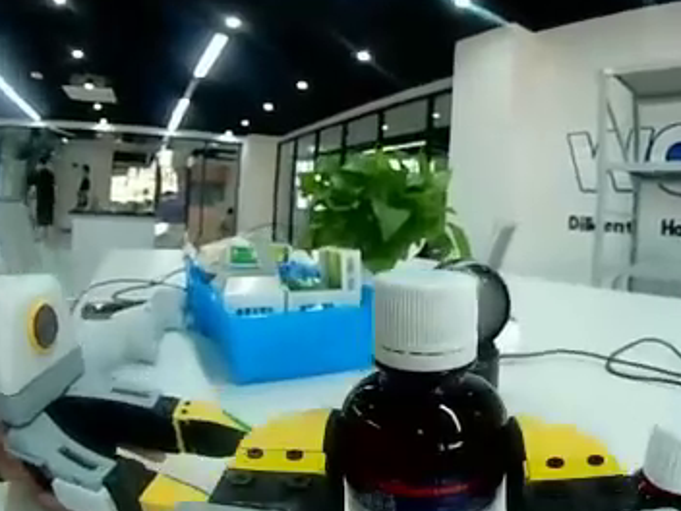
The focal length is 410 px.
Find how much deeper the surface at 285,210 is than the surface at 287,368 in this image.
6.21 m

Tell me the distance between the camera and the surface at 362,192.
0.74 m

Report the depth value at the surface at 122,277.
0.92 m

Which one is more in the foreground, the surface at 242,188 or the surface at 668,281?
The surface at 668,281

